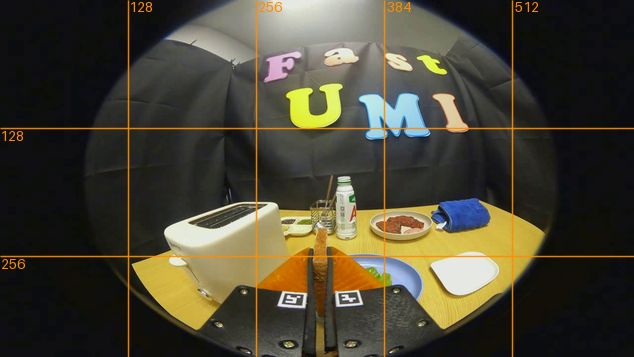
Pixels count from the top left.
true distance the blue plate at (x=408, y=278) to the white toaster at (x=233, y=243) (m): 0.294
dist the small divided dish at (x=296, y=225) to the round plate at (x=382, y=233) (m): 0.300
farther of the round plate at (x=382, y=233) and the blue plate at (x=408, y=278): round plate
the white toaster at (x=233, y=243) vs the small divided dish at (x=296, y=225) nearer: white toaster
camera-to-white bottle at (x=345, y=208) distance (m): 0.449
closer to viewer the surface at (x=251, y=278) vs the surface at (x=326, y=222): surface at (x=251, y=278)
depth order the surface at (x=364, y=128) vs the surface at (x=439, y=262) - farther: surface at (x=364, y=128)
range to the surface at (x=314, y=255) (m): 0.120
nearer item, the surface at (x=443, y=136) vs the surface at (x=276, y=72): surface at (x=443, y=136)
